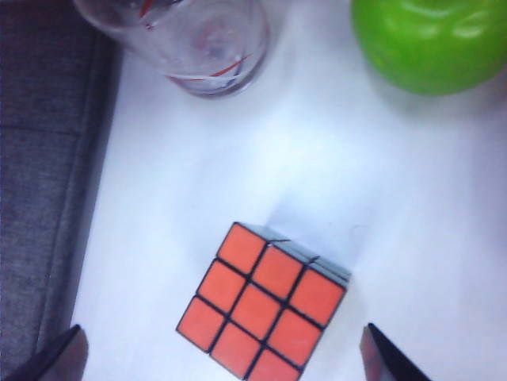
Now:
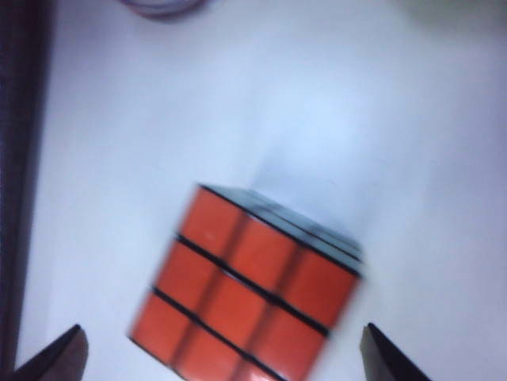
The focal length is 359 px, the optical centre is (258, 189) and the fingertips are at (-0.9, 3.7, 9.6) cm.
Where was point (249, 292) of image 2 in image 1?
[267, 299]
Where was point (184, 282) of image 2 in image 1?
[219, 290]
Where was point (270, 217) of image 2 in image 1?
[284, 247]
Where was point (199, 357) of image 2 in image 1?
[228, 345]
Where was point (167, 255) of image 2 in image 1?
[208, 271]
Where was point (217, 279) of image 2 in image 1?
[244, 289]
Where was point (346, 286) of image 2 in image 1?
[337, 297]
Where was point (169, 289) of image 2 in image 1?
[209, 295]
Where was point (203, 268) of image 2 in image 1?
[234, 281]
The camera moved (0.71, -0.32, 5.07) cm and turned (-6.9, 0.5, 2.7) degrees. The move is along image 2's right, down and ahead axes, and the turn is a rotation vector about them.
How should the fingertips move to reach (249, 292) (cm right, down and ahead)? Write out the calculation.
Same point in image 1: (267, 299)
Lens distortion: small
Corrected for the turn = (267, 299) rotated by (6.9, -0.5, -2.7) degrees = (268, 253)
Parallax in y = 253 - 292 = -39 px
Pixels from centre = 253 - 189 = 64 px
Depth = (focal length * move down - pixels from centre * move ahead) / parallax = (359 * (-0.32) - 64 * 5.07) / (-39) = (-114.88 - 324.48) / (-39) = -439.36 / (-39) = 11.3 cm
Right of the camera = (x - centre x) * depth / focal length = (249 - 258) * 11.3 / 359 = -0.3 cm
Down from the camera = (y - centre y) * depth / focal length = (292 - 189) * 11.3 / 359 = 3.2 cm
From the fingertips = (right, down, depth) - fingertips = (-0.3, 3.2, 11.3) - (-0.9, 3.7, 9.6) = (0.6, -0.5, 1.7) cm
Is that point where the fingertips would close? no
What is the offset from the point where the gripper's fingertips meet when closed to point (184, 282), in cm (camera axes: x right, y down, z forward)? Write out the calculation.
Same point in image 1: (219, 290)
Lens distortion: small
Corrected for the turn = (219, 290) rotated by (6.9, -0.5, -2.7) degrees = (221, 246)
Parallax in x = 221 - 184 = 37 px
Pixels from centre = 221 - 258 = -37 px
Depth = (focal length * move right - pixels from centre * move ahead) / parallax = (359 * 0.71 - (-37) * 5.07) / 37 = (254.89 - (-187.59)) / 37 = 442.48 / 37 = 12.0 cm
Right of the camera = (x - centre x) * depth / focal length = (184 - 258) * 12.0 / 359 = -2.5 cm
Down from the camera = (y - centre y) * depth / focal length = (282 - 189) * 12.0 / 359 = 3.1 cm
From the fingertips = (right, down, depth) - fingertips = (-2.5, 3.1, 12.0) - (-0.9, 3.7, 9.6) = (-1.6, -0.6, 2.4) cm
Is that point where the fingertips would close? no
